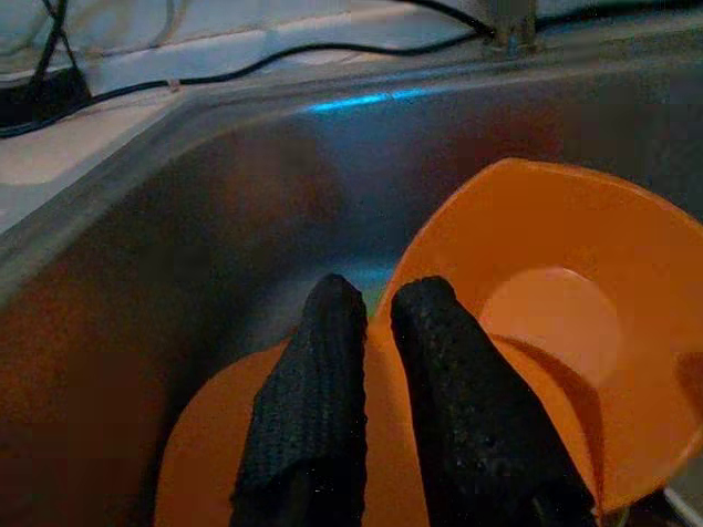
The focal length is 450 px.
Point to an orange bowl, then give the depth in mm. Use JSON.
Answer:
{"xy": [571, 329], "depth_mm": 252}

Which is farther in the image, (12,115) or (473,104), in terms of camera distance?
(12,115)

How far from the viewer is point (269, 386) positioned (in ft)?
0.220

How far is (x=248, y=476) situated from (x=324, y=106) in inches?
11.75

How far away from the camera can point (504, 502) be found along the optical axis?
0.178ft

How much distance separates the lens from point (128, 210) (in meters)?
0.256

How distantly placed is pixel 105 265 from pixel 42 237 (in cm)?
3.2

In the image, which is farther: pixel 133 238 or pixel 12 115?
pixel 12 115

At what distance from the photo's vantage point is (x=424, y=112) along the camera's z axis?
1.017 ft

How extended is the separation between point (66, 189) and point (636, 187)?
31.8cm

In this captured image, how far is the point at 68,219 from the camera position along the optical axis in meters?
0.235

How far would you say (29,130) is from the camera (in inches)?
15.33

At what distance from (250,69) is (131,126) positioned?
4.58 inches

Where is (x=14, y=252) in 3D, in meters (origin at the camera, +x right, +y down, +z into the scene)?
(-0.164, -0.005, 0.214)

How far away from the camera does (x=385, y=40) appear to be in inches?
14.23

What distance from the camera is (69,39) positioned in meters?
0.406

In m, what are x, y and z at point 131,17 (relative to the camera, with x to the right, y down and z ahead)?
(-0.199, -0.223, 0.395)
